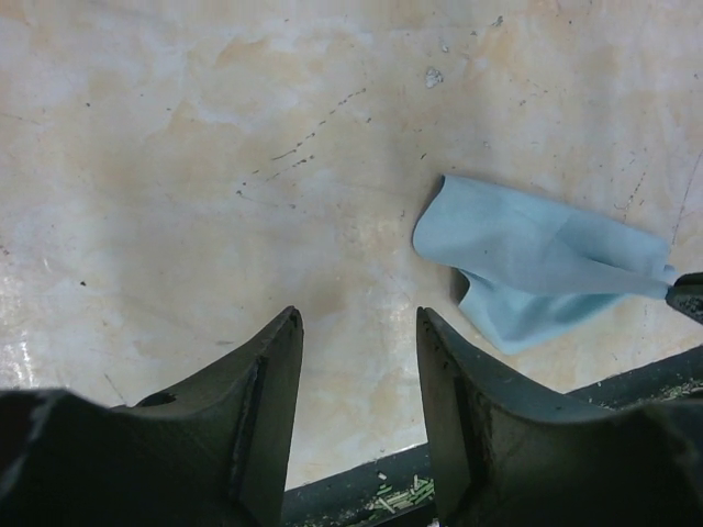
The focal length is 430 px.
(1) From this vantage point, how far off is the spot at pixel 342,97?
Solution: The estimated depth of the spot at pixel 342,97 from the camera is 6.9 inches.
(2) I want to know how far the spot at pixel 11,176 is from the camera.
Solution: The spot at pixel 11,176 appears at a camera distance of 5.6 inches.
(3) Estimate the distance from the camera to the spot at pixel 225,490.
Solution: Measured from the camera, the spot at pixel 225,490 is 2.7 inches away.
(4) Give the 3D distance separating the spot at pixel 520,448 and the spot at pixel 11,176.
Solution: The real-world distance between the spot at pixel 520,448 and the spot at pixel 11,176 is approximately 6.7 inches.
